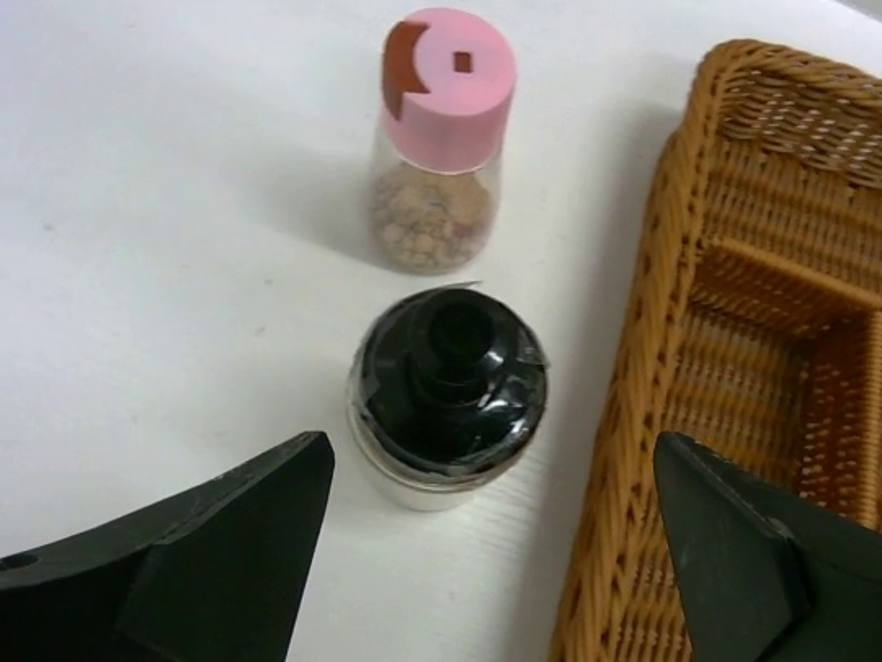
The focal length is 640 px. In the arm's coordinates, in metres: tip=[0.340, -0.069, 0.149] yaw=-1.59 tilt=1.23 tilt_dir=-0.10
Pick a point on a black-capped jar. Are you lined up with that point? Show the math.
Black-capped jar: pixel (449, 398)
Where the gripper would land if lowered straight down: (464, 479)
Offset right in the image ~ -0.007 m
Offset up in the image ~ 0.018 m
Image right, in the arm's axes = (cos(yaw), sin(yaw)) = (cos(-1.59), sin(-1.59)) = (-0.019, -1.000)
Image up, in the arm's axes = (-sin(yaw), cos(yaw)) = (1.000, -0.019)
Move = offset right * image right + offset up * image up = -0.007 * (-0.019, -1.000) + 0.018 * (1.000, -0.019) = (0.018, 0.007) m
New position = tip + move = (0.340, -0.069) + (0.018, 0.007) = (0.358, -0.062) m
Distance to move = sqrt(0.018**2 + 0.007**2) = 0.019 m
Lined up (within 0.02 m)? 0.019 < 0.02, so yes
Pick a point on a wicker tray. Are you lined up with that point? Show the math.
Wicker tray: pixel (624, 450)
Where the gripper would land if lowered straight down: (464, 479)
Offset right in the image ~ 0.067 m
Offset up in the image ~ 0.019 m
Image right, in the arm's axes = (cos(yaw), sin(yaw)) = (cos(-1.59), sin(-1.59)) = (-0.019, -1.000)
Image up, in the arm's axes = (-sin(yaw), cos(yaw)) = (1.000, -0.019)
Move = offset right * image right + offset up * image up = 0.067 * (-0.019, -1.000) + 0.019 * (1.000, -0.019) = (0.018, -0.067) m
New position = tip + move = (0.340, -0.069) + (0.018, -0.067) = (0.358, -0.136) m
Distance to move = sqrt(0.018**2 + (-0.067)**2) = 0.069 m
Lined up (within 0.02 m)? 0.069 >= 0.02, so no
